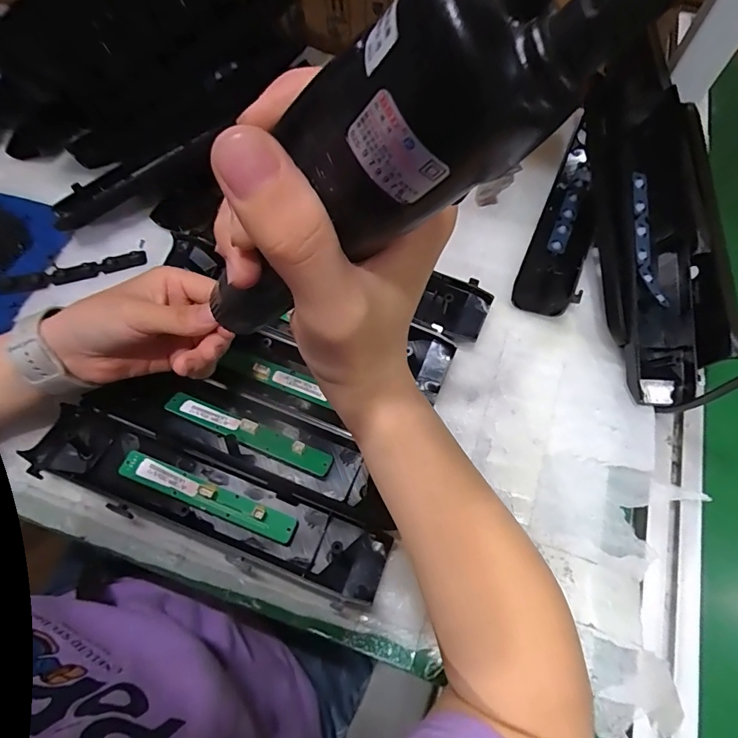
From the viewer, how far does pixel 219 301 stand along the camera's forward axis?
0.226 m

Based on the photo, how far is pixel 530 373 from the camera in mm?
372

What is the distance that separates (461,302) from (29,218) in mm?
422

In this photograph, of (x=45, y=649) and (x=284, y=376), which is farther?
(x=284, y=376)

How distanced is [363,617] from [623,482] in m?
0.219

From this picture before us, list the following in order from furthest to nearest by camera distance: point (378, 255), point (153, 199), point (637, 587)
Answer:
point (153, 199) → point (637, 587) → point (378, 255)

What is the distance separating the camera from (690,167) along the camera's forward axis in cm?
37.2

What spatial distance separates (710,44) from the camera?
38.6cm

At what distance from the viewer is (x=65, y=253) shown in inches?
16.30

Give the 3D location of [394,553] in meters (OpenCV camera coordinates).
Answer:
(0.019, 0.134, 0.318)

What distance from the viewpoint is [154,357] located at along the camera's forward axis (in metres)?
0.310

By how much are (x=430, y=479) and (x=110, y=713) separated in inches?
7.93

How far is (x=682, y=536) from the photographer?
12.81 inches

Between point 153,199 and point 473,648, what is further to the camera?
point 153,199

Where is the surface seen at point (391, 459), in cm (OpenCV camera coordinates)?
(1.0, 4.0, 19.4)

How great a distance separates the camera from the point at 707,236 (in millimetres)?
360

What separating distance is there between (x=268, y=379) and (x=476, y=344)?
0.586 ft

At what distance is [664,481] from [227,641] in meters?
0.387

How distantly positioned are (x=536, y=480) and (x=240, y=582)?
23.1 cm

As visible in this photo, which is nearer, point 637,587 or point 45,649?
point 45,649

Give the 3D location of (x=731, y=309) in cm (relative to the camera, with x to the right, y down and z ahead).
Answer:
(28.9, -4.7, 34.4)

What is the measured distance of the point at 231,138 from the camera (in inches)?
4.03

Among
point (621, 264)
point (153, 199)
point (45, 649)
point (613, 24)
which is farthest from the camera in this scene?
point (153, 199)
